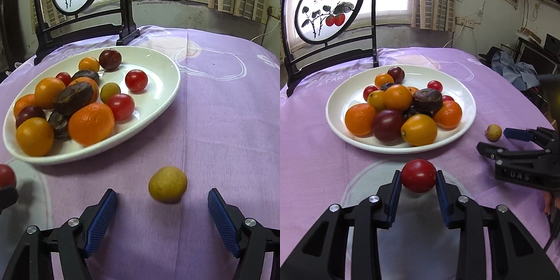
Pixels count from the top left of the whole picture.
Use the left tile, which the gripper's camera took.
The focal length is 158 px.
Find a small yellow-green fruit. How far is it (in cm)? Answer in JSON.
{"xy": [167, 184], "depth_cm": 10.6}
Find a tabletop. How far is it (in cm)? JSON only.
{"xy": [238, 129], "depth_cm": 15.9}
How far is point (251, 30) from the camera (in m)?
0.653
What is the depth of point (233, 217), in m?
0.078
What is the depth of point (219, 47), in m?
0.303
